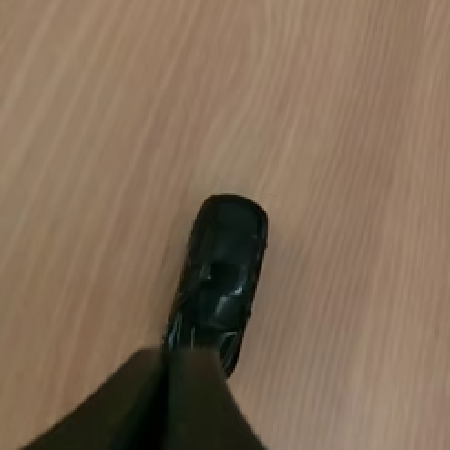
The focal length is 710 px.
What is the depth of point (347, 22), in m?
0.332
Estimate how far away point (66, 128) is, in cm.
27.5
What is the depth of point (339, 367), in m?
0.276
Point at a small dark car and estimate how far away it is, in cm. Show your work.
Pixel: (225, 268)
Endpoints: (182, 272), (256, 291)
Size in pixels = √((256 - 182)² + (291 - 272)²) = 76 px
Actual size ≈ 2.8 cm
Distance from the camera = focal length × actual size / size in pixels = 710 × 2.8 / 76 = 26.2 cm
